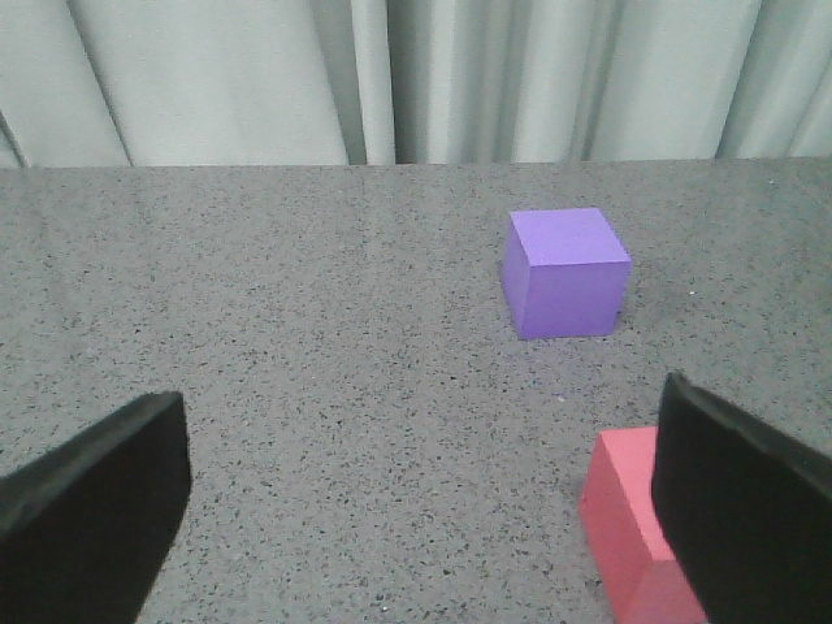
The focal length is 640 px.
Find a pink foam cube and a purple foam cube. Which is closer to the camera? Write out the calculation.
Pink foam cube: pixel (645, 584), depth: about 24.4 cm
Purple foam cube: pixel (567, 260), depth: about 37.8 cm
Comparison: 24.4 < 37.8
Closer to the camera: pink foam cube
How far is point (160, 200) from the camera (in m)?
0.538
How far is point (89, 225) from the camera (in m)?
0.507
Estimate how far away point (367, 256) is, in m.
0.480
